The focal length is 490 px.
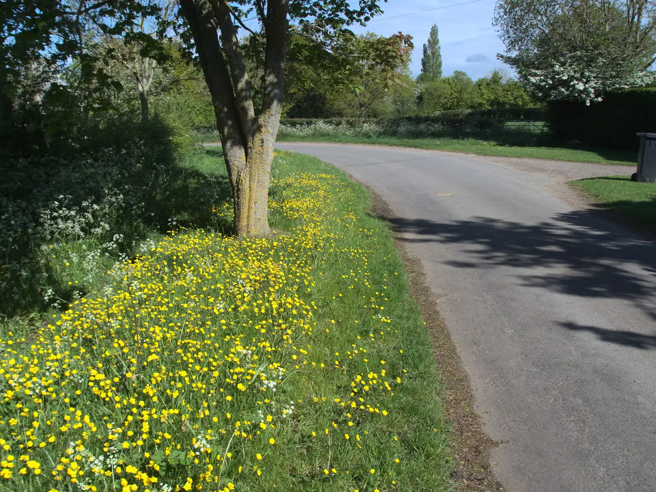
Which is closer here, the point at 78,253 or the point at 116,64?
the point at 78,253

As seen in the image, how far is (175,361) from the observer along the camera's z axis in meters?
3.92

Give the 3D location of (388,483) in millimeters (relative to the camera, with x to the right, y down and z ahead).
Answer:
(388, 1513, 3094)

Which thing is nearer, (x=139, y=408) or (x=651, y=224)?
(x=139, y=408)

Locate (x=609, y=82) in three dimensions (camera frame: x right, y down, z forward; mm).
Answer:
(12790, -7443, 22078)

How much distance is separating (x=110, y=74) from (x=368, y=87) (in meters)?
33.6

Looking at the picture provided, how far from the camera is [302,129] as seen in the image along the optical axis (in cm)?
3894

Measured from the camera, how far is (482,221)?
997 centimetres

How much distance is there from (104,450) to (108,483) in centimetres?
19

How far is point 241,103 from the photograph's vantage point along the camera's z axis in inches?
299

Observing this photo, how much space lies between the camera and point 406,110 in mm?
51844

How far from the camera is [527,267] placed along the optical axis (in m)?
7.18

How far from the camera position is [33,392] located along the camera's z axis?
3268mm

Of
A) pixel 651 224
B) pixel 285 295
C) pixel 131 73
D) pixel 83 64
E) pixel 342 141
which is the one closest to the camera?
pixel 285 295

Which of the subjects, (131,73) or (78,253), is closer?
(78,253)

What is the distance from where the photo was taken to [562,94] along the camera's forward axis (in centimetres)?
2327

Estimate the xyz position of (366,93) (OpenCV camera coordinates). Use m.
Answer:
(3.69, -14.71, 46.81)

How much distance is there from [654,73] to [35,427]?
27407 mm

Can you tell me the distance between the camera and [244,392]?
12.0 feet

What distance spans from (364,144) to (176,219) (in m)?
21.8

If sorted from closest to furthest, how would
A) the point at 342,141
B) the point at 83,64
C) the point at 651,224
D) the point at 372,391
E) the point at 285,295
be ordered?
the point at 372,391, the point at 285,295, the point at 83,64, the point at 651,224, the point at 342,141

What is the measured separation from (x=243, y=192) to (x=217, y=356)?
14.0 feet

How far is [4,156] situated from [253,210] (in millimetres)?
5891
